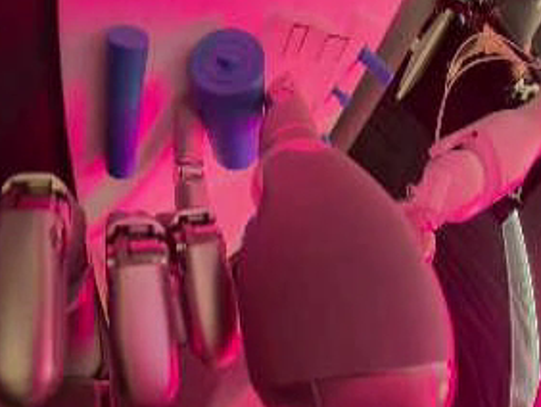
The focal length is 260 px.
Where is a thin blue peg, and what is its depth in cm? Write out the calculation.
Position in the image: (125, 100)
Edges: (122, 177), (128, 28)
Apparent span = √((128 - 122)² + (177 - 28)²) = 149 px
Real span ≈ 4.7 cm
Distance from the camera = focal length · real span / apparent span = 260 · 4.7 / 149 = 8.2 cm
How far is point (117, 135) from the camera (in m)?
0.09
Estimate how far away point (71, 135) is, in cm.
8.9
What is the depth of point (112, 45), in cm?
7.1
